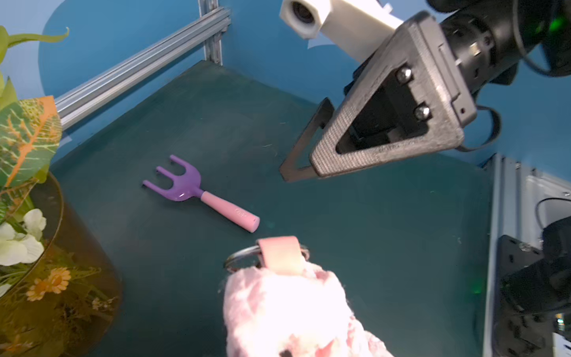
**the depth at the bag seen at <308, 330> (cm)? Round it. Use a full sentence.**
The bag seen at <308, 330> appears at a camera distance of 9 centimetres.

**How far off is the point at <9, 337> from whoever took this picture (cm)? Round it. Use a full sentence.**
The estimated depth of the point at <9, 337> from the camera is 19 centimetres.

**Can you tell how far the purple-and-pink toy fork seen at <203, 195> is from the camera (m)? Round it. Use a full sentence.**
The purple-and-pink toy fork seen at <203, 195> appears at a camera distance of 0.42 metres.

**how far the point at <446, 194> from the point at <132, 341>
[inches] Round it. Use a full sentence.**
The point at <446, 194> and the point at <132, 341> are 22 inches apart.

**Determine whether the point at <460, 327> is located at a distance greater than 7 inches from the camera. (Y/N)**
Y

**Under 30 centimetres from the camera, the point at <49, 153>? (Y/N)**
Y

